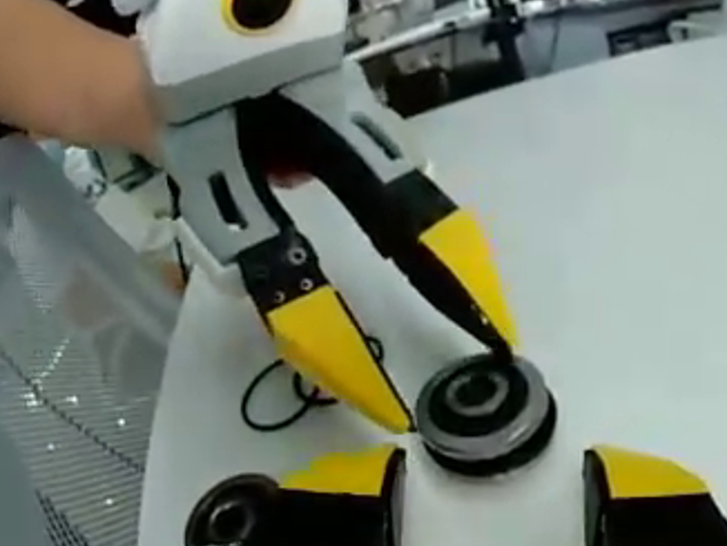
<question>If you measured from the camera, how much farther would the spot at <638, 168> be than the spot at <725, 295>? Reply in plain English.</question>
<answer>About 12.0 centimetres.</answer>
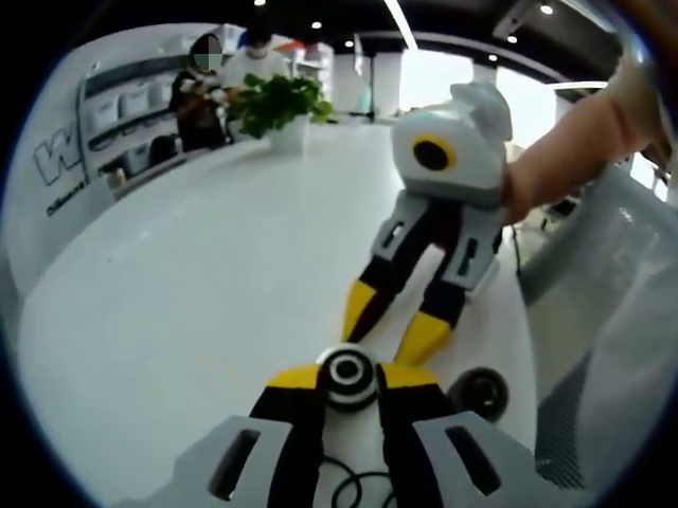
<question>If you measured from the camera, how much farther would the spot at <273, 164> be than the spot at <483, 147>? Reply in plain English.</question>
<answer>About 46.6 centimetres.</answer>
